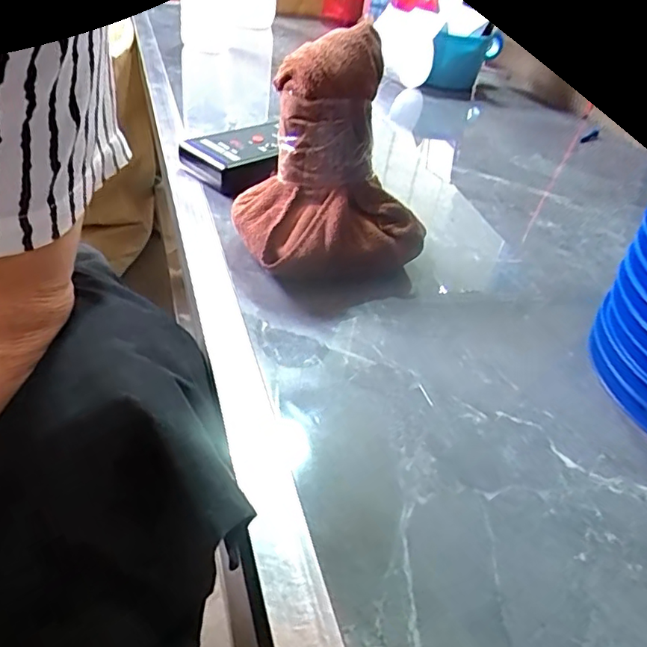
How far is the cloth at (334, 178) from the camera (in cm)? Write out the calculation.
Edges: (332, 29), (390, 277)
Real size ≈ 16.3 cm
Size in the image = √((390 - 332)² + (277 - 29)²) = 255 px
Focal length ≈ 570 px
Distance from the camera = focal length × real size / size in the image = 570 × 16.3 / 255 = 36.4 cm
